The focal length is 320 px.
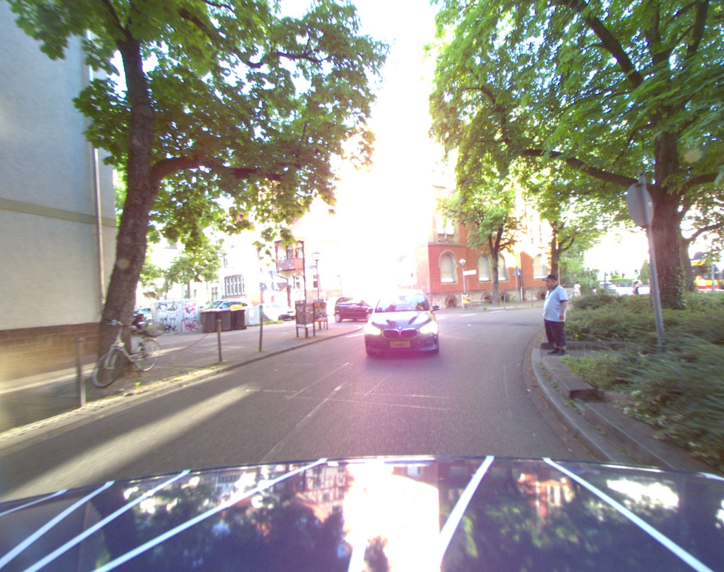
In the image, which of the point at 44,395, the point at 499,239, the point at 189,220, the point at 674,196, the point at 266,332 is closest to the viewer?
the point at 44,395

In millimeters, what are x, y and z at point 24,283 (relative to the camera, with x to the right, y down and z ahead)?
(-8110, -49, 8381)

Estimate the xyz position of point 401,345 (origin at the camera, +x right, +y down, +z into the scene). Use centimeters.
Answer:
(95, 138, 742)

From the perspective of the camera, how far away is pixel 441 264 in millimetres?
26179

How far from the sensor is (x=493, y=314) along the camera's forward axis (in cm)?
1889

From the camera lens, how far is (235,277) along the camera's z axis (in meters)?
45.0

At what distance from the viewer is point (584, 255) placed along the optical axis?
4901 cm

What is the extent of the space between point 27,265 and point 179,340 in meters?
5.99

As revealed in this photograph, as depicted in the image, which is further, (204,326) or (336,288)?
(336,288)

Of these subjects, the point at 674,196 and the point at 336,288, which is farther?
the point at 336,288

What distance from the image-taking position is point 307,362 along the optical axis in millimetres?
8363

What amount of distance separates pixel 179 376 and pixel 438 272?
2137 centimetres

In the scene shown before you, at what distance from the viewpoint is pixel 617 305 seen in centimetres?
1097

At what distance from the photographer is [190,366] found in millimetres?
8409

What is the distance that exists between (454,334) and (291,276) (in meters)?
33.3

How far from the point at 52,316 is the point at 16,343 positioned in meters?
0.93

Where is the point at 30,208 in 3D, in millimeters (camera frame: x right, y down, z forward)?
(-8122, -1886, 8597)

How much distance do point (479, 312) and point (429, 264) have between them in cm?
589

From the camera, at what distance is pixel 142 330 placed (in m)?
7.28

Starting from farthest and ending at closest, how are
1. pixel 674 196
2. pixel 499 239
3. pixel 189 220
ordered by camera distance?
pixel 499 239, pixel 189 220, pixel 674 196

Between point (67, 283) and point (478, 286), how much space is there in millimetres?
26253

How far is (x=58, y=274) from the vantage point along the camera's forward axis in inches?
356

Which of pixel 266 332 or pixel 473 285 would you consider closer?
pixel 266 332
